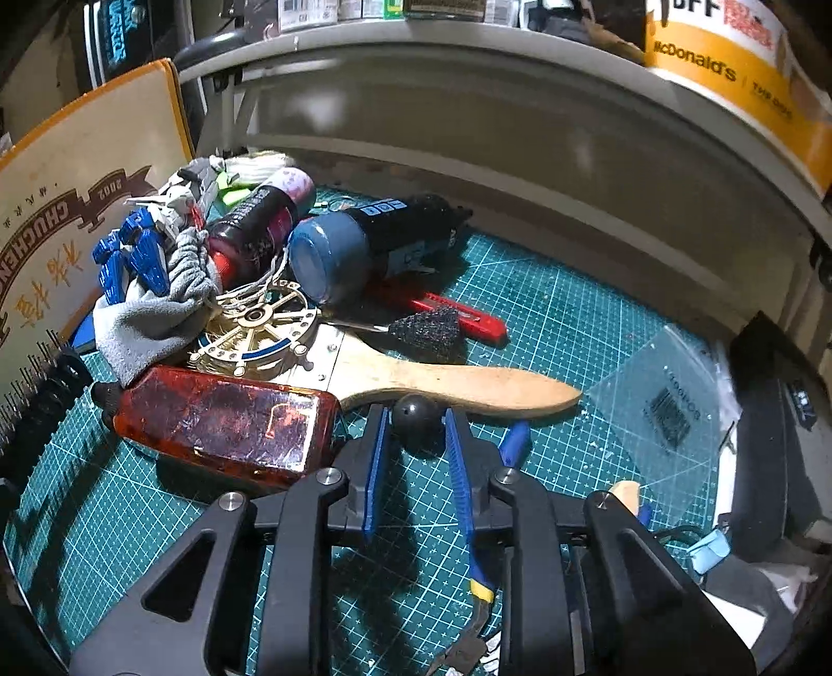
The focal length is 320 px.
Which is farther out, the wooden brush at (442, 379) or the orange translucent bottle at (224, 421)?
The wooden brush.
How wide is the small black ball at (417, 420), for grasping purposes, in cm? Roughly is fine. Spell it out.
Two centimetres.
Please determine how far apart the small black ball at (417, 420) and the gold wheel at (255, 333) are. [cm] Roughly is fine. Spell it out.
Eight centimetres.
